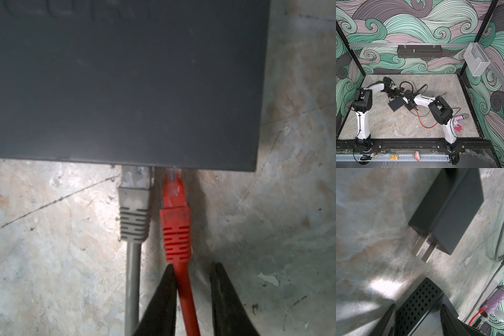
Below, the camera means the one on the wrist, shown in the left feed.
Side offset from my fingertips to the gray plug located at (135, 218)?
2.2 cm left
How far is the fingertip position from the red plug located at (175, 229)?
about 2.7 cm
